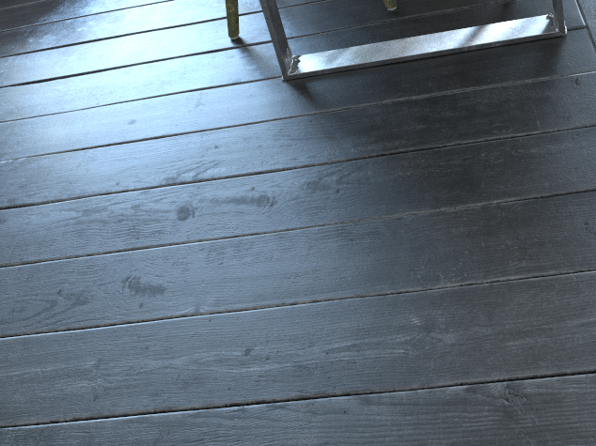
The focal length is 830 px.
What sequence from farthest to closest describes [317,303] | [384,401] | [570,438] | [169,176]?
[169,176] > [317,303] > [384,401] > [570,438]

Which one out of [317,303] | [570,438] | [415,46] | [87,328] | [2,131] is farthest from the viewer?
[2,131]

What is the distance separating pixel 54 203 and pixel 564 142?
0.98m

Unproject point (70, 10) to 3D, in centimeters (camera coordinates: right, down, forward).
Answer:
(-67, -63, 244)

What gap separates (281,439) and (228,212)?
502 millimetres

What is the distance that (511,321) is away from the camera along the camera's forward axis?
3.79ft

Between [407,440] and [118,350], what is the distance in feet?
1.59

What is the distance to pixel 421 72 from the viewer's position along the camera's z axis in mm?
1694

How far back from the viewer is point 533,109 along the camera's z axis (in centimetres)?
150

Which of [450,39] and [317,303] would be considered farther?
[450,39]

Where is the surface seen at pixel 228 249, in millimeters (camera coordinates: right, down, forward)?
(-116, 43, 1431)

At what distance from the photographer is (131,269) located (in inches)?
57.4

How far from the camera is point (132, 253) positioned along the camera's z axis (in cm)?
149

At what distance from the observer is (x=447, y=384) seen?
1.11 m

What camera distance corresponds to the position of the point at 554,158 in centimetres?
139

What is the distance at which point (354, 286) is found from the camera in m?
1.29

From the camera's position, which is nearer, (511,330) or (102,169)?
(511,330)

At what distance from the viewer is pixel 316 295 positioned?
1.30 metres

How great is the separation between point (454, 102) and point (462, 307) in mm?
525

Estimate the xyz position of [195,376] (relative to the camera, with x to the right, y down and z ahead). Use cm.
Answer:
(-15, 22, 124)

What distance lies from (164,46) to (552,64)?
992 millimetres

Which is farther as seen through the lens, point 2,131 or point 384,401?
point 2,131

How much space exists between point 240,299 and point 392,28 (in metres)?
0.84
